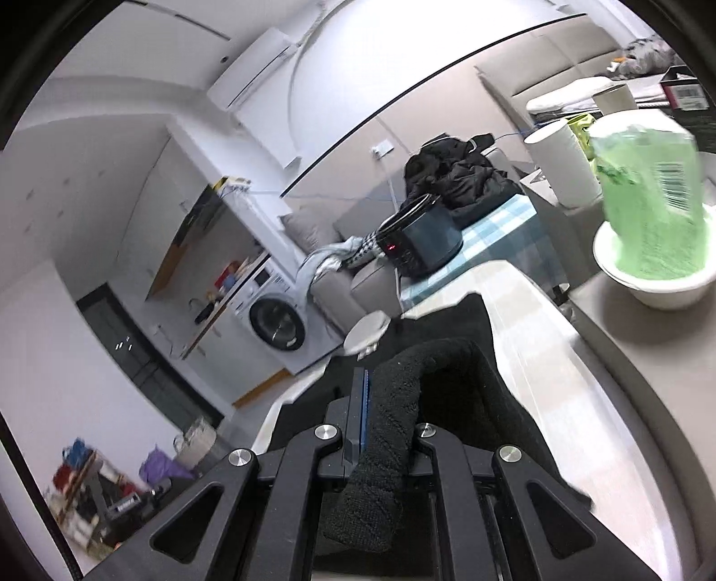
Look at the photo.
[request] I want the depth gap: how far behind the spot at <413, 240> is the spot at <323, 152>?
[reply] About 5.6 ft further away.
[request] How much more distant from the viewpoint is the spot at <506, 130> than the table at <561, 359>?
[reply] Looks like 6.7 ft.
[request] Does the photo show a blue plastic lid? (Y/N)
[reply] N
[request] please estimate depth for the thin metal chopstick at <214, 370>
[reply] No thin metal chopstick in view, so I can't say.
